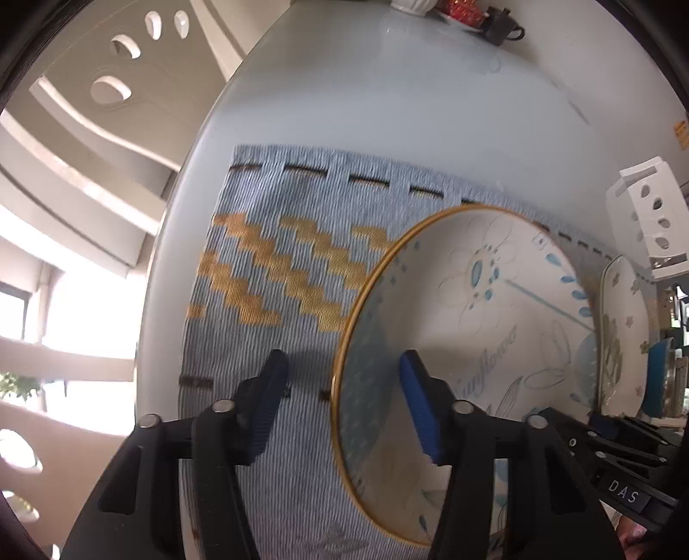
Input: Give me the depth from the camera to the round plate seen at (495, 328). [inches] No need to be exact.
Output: 6 in
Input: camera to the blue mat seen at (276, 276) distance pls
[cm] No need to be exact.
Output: 15 cm
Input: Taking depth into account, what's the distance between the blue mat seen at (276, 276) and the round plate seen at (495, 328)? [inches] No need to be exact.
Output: 6 in
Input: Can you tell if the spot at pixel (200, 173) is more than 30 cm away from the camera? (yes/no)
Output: No
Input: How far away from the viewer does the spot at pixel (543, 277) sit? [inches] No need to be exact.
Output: 6 in
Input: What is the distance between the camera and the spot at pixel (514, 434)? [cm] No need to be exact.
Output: 6 cm
